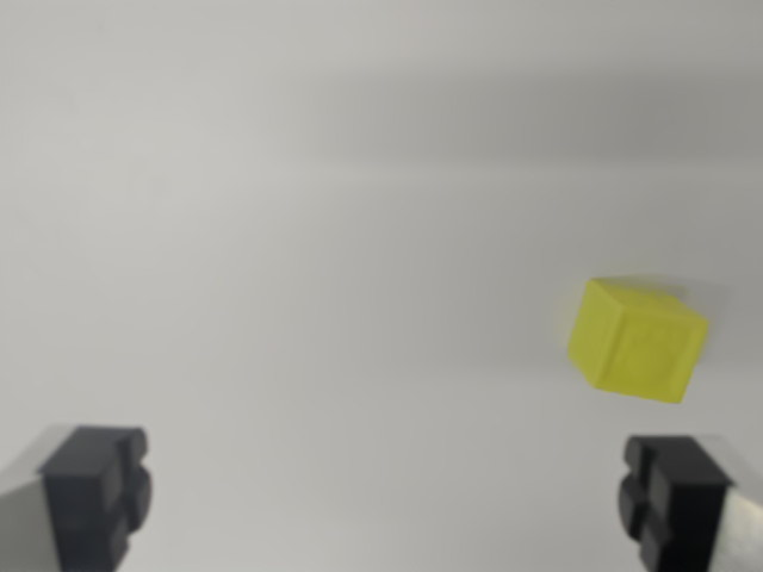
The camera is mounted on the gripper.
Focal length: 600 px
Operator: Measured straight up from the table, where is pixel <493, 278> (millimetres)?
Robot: 0 mm
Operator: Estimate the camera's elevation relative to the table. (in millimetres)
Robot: 375 mm
